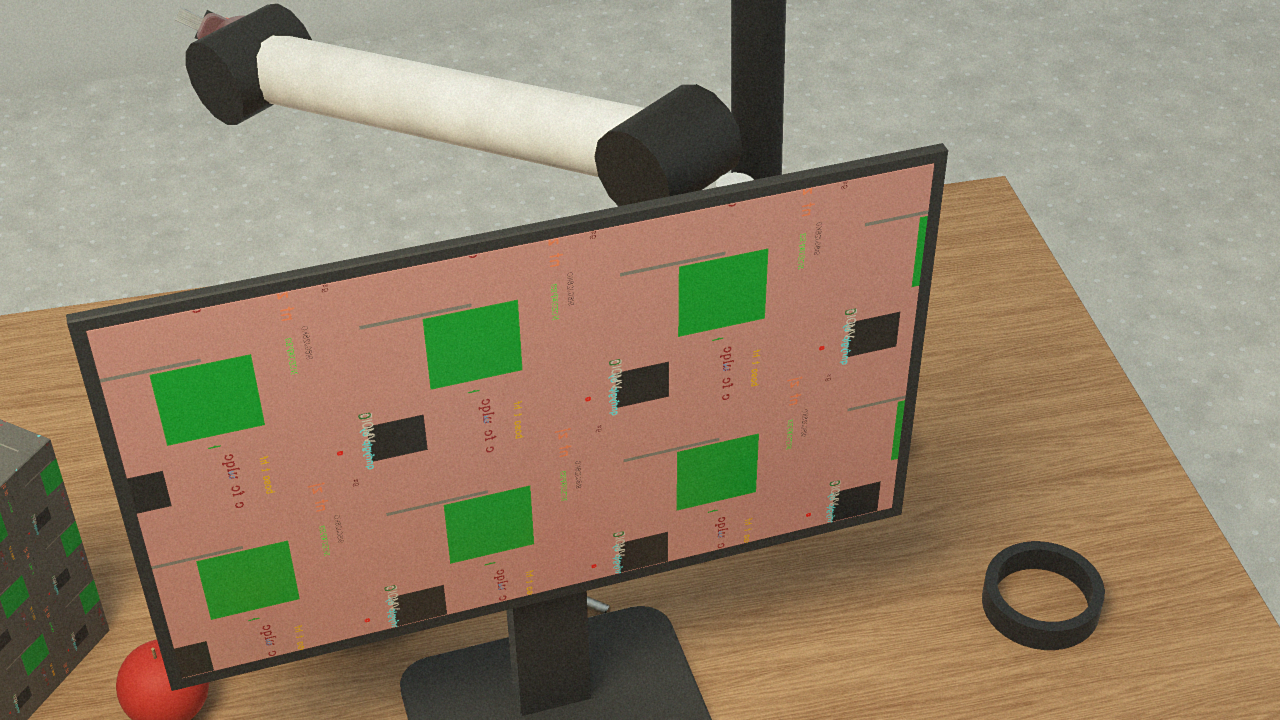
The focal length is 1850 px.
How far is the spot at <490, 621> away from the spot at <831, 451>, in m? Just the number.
0.35
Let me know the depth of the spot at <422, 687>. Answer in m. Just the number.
1.42
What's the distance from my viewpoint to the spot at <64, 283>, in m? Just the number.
3.10
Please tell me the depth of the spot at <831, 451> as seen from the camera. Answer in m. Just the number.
1.30
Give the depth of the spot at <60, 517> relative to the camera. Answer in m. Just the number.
1.38
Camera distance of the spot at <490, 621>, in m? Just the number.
1.49
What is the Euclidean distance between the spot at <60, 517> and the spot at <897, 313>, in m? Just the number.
0.64
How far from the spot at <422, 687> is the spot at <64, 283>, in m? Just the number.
1.89
